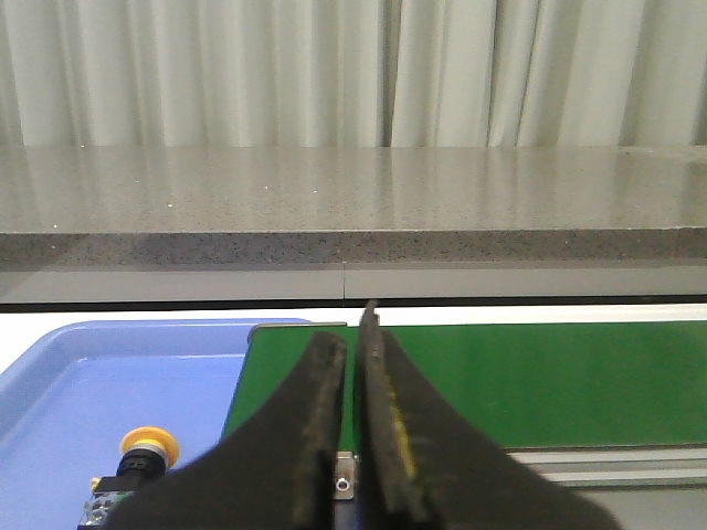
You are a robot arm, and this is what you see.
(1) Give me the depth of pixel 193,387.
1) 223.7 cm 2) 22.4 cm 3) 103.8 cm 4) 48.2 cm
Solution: 4) 48.2 cm
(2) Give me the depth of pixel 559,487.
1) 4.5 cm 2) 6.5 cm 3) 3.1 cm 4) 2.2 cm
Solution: 2) 6.5 cm
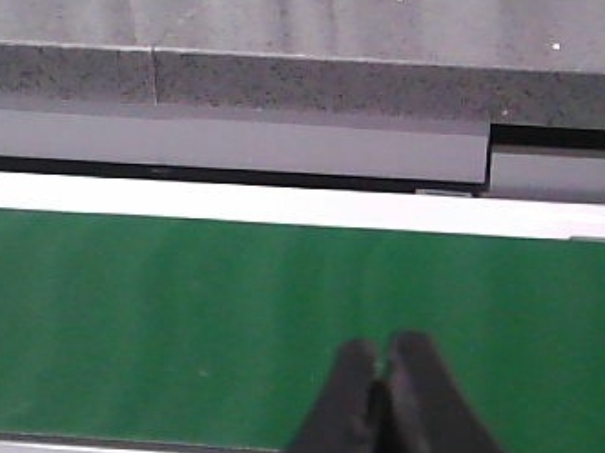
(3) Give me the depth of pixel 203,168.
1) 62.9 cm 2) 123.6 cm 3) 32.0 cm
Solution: 1) 62.9 cm
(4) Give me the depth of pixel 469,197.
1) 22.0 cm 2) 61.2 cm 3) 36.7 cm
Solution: 2) 61.2 cm
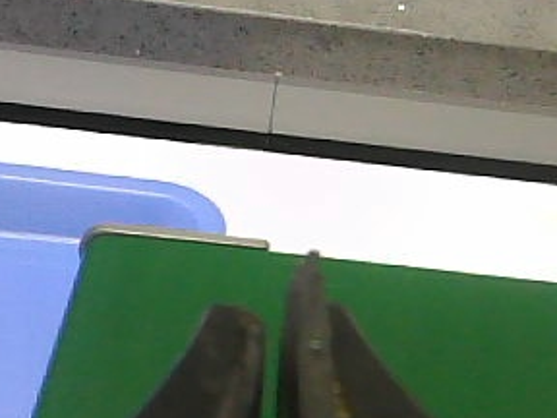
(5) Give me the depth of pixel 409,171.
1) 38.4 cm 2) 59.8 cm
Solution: 2) 59.8 cm
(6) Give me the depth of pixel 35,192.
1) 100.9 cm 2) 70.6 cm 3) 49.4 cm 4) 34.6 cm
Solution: 3) 49.4 cm
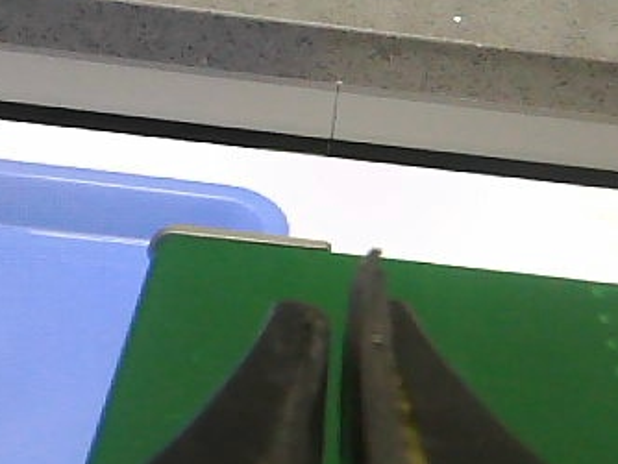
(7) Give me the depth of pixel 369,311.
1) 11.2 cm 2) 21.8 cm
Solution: 1) 11.2 cm
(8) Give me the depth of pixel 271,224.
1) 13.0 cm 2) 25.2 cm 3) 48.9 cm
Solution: 3) 48.9 cm
